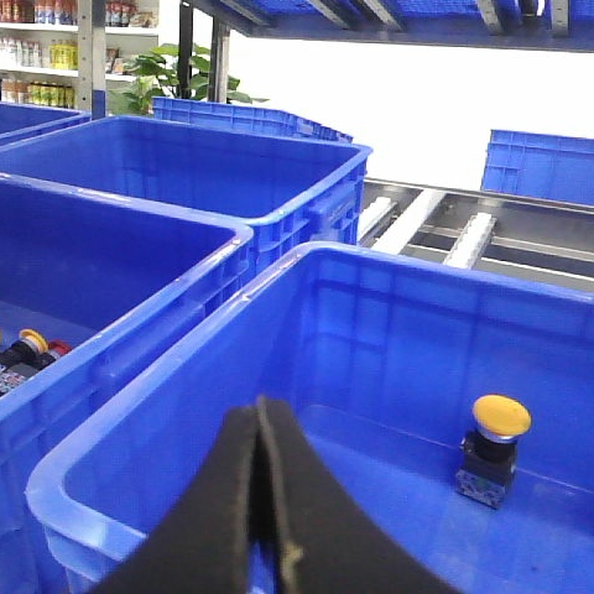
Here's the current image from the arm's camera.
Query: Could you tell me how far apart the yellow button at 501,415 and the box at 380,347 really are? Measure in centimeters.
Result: 10.8
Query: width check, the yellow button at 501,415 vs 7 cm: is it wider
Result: No.
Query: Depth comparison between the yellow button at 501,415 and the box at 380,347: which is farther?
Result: box
